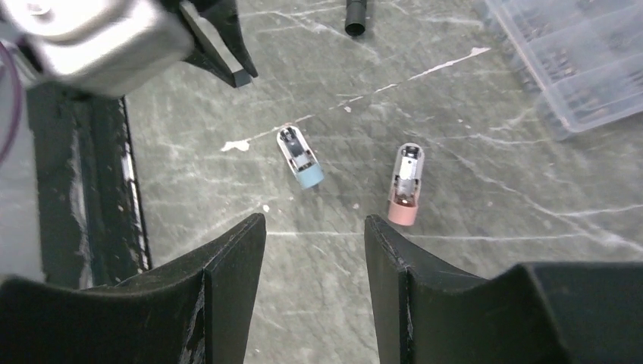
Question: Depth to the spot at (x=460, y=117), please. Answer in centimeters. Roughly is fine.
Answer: The camera is 35 cm from the spot at (x=460, y=117).

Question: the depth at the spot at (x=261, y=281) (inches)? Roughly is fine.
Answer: About 13 in.

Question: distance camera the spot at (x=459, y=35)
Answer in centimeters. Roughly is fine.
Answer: Close to 38 cm.

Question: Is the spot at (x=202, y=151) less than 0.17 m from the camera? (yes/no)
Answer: No.

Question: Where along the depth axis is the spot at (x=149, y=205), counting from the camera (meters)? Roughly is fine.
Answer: Looks like 0.37 m.

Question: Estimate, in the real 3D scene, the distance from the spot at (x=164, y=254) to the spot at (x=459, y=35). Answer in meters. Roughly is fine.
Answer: Somewhere around 0.41 m.

